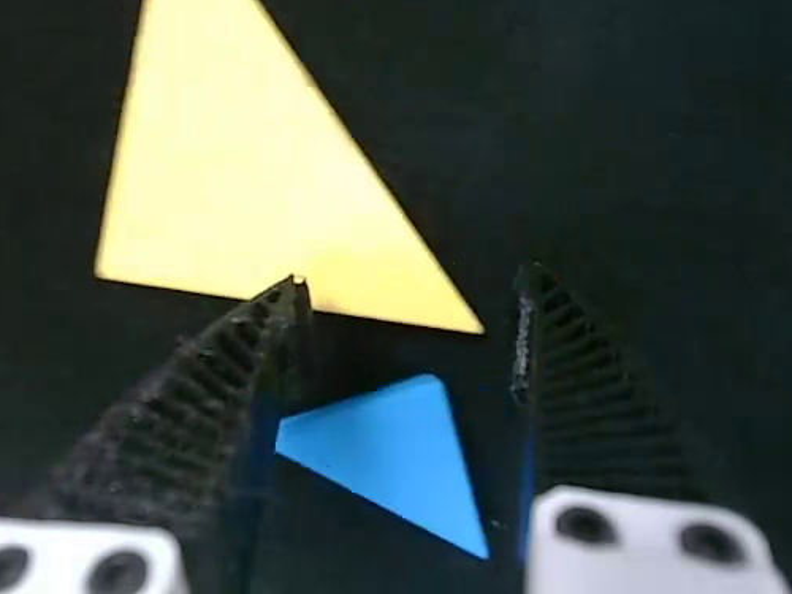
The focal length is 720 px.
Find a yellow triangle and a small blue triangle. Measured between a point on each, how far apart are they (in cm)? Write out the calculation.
Yellow triangle: pixel (241, 186), depth: about 13.7 cm
Small blue triangle: pixel (385, 444), depth: about 13.3 cm
Offset in the image plane: about 5.5 cm
Depth offset = 13.7 - 13.3 = 0.4 cm
Straight-line distance = sqrt(offset in the image plane^2 + depth offset^2) = sqrt(5.5^2 + 0.4^2) = 5.5 cm
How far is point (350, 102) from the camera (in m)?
0.139
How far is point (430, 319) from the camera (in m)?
0.139
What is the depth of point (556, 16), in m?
0.142
